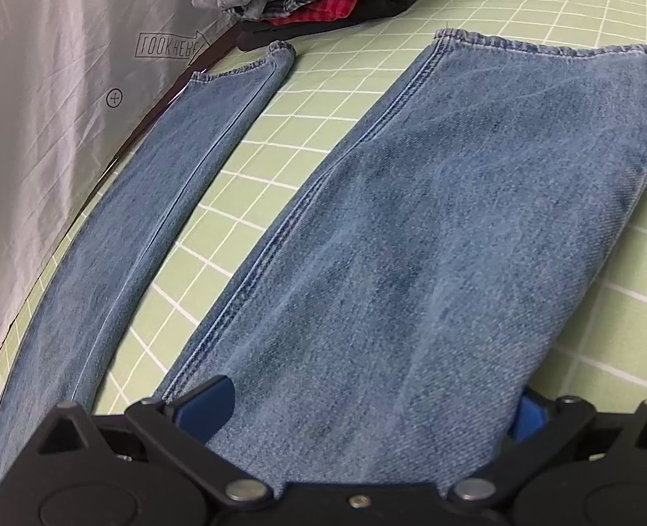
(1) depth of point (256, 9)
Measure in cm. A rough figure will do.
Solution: 40 cm
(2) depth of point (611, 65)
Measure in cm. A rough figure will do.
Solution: 19 cm
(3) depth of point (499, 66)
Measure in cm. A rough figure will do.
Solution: 25 cm
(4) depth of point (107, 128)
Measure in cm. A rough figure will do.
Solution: 48 cm
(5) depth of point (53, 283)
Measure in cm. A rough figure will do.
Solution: 40 cm
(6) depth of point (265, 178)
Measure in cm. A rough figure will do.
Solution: 30 cm
